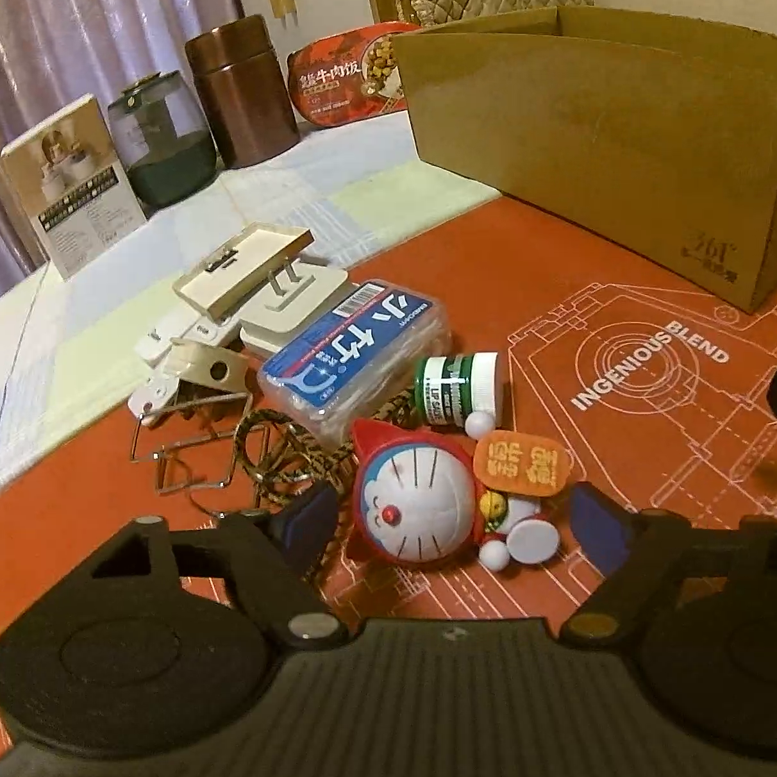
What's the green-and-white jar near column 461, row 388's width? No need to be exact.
35 mm.
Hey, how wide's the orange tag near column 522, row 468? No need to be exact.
20 mm.
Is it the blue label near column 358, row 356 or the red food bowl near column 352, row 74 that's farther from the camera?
The red food bowl.
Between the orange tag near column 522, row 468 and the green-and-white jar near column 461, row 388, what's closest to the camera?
The orange tag.
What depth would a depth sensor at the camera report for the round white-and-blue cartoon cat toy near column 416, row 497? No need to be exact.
141 mm.
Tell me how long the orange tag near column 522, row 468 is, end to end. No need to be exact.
32 mm.
